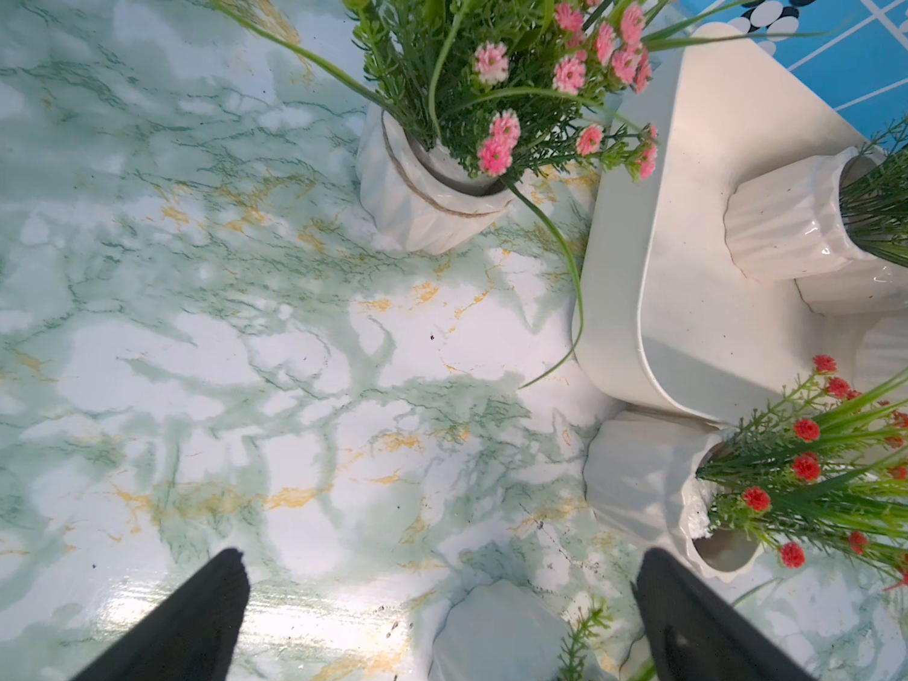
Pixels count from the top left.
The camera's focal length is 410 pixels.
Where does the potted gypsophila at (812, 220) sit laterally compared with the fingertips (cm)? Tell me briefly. Looks like 29.4 cm right.
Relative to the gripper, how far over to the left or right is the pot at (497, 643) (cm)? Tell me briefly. Best guess: 3.5 cm right.
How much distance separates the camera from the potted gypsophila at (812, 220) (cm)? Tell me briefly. About 31.5 cm from the camera.
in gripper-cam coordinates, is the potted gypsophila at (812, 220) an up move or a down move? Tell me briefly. Direction: up.
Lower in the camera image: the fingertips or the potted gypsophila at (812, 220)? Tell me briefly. The fingertips are lower in the camera image.
